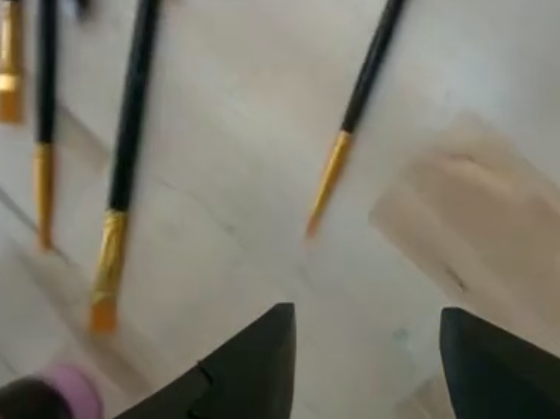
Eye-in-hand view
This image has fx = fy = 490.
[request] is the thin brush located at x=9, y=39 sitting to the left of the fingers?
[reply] Yes.
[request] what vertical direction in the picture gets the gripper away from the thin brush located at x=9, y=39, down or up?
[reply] Down.
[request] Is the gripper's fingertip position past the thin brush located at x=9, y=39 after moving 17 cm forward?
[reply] Yes.
